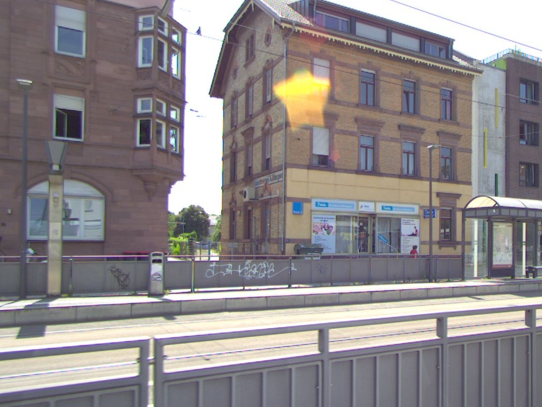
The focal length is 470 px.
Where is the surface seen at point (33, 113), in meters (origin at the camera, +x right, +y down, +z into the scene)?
(-9.37, -3.43, 20.97)

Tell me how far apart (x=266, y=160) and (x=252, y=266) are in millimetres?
15223

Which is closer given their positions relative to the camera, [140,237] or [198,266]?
[198,266]

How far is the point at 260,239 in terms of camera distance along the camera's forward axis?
91.6 feet

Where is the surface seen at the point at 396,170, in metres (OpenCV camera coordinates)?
(7.54, -1.91, 27.60)

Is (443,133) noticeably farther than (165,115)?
Yes

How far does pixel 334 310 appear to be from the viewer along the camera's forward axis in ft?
32.9

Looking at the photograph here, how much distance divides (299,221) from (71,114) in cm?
1274

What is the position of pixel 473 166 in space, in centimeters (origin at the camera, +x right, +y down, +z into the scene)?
(1347, -241, 2999)

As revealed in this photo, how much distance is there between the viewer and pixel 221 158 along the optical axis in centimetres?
3608

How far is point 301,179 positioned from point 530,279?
1312 centimetres

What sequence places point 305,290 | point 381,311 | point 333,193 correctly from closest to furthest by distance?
point 381,311 < point 305,290 < point 333,193

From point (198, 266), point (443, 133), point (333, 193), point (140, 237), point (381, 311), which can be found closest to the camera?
point (381, 311)

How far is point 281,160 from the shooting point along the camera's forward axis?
25.1 metres

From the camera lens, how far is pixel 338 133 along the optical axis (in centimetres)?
2627

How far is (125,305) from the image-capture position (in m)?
10.4

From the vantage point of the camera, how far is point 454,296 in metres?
11.9

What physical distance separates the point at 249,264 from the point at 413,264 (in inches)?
236

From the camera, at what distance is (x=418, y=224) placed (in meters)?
28.1

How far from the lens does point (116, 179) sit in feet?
72.1

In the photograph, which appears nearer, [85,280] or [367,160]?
[85,280]

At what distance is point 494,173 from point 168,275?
25.9 meters

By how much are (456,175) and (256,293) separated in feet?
72.7
